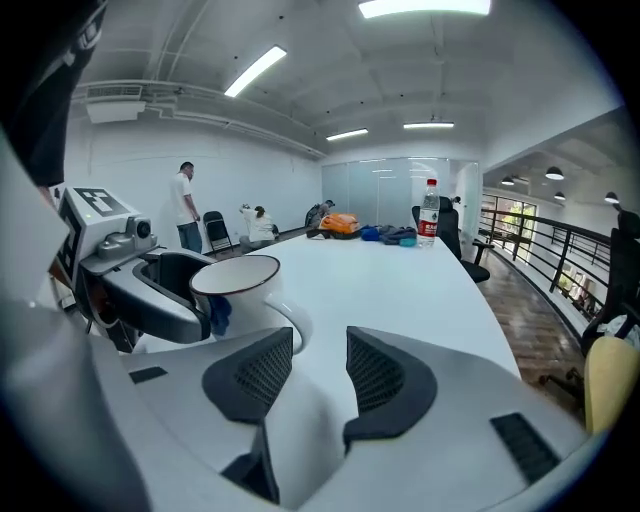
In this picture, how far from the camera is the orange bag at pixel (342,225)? 0.59 m
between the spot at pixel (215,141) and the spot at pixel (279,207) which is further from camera the spot at pixel (279,207)
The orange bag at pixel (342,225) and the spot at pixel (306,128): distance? 4.64 m
